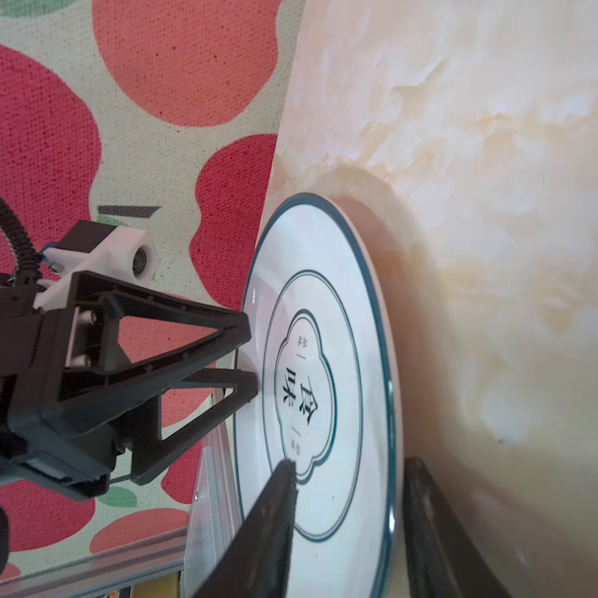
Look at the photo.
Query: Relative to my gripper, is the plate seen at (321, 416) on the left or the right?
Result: left
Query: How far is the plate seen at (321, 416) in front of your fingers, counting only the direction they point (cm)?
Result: 4
